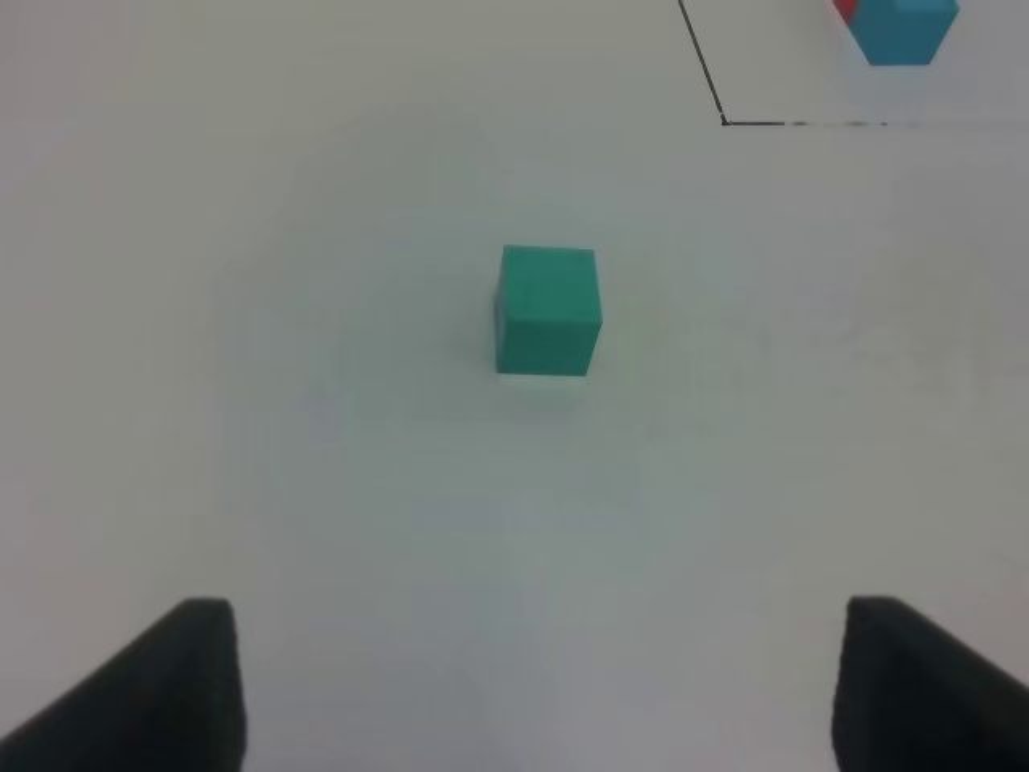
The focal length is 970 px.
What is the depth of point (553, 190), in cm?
49.8
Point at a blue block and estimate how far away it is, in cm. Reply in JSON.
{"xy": [894, 31], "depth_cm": 57.2}
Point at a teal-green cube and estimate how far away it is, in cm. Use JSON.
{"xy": [549, 314], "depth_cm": 39.5}
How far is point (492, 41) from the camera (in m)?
0.559
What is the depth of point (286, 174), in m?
0.482
